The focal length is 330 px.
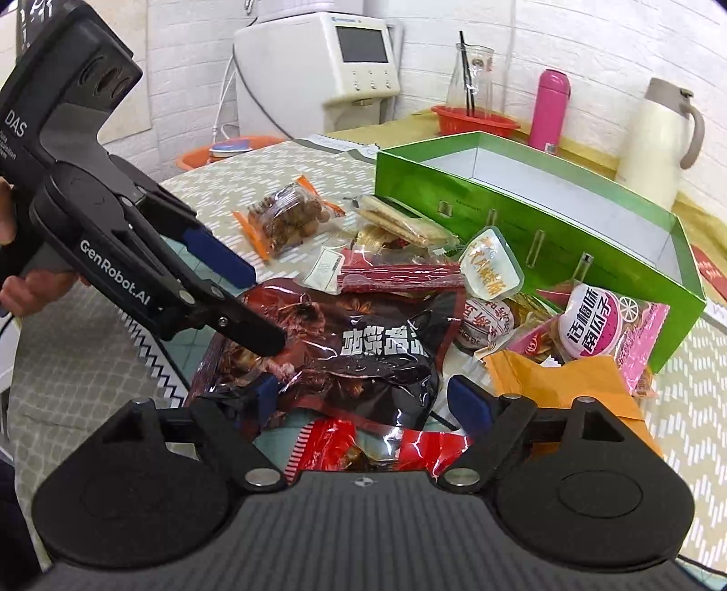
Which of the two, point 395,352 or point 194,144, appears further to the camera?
point 194,144

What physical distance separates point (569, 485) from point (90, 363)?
0.245m

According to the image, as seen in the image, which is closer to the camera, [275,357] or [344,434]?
[344,434]

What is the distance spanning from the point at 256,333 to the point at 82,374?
13.3 centimetres

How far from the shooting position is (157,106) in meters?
0.763

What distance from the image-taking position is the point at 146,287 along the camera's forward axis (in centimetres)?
10.4

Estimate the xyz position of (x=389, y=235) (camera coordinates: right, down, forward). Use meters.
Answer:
(0.018, -0.042, 0.232)

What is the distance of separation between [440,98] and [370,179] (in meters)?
0.513

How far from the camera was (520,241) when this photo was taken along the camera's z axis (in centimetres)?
21.6

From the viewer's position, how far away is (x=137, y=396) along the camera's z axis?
15.5cm

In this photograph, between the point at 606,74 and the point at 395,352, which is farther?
the point at 606,74

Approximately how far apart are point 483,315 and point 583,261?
0.085 metres

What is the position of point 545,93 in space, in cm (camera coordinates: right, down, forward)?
(34.4, -38.4, 49.3)

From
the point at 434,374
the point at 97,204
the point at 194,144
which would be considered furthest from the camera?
the point at 194,144

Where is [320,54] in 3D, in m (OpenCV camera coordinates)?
(-0.096, -0.532, 0.609)

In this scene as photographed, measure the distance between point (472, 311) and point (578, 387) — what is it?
0.251 feet

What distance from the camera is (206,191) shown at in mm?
375

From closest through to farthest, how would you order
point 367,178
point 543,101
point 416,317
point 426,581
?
point 426,581
point 416,317
point 367,178
point 543,101

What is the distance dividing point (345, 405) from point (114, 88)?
0.212m

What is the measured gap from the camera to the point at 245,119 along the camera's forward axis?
0.894 m

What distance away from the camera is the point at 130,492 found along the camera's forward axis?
4.2 cm

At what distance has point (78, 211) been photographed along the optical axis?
8.6 cm

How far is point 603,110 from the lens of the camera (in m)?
0.487
